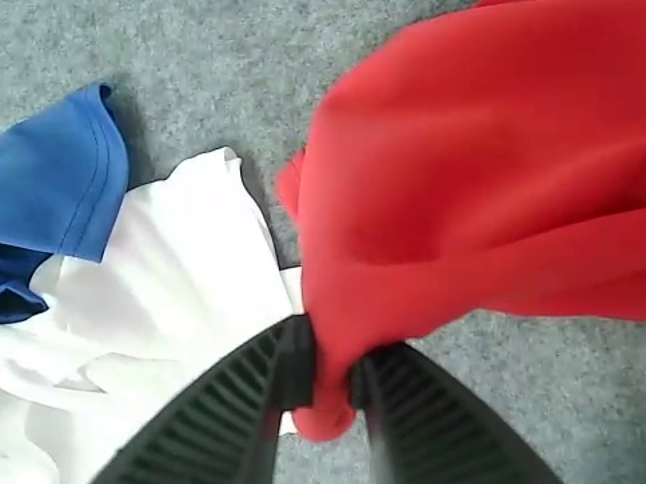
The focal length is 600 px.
**Measure the blue shirt @ (30, 203) to the white shirt @ (138, 310), straight line. (Unit: cm)**
~6.2 cm

**distance from camera to the white shirt @ (138, 310)? (Unit: cm)**
~26.7 cm

**how about the blue shirt @ (30, 203), is it farther than 10 cm from the camera**
yep

**Find the distance between pixel (279, 363) and the camera. (Unit: cm)**
~11.7 cm

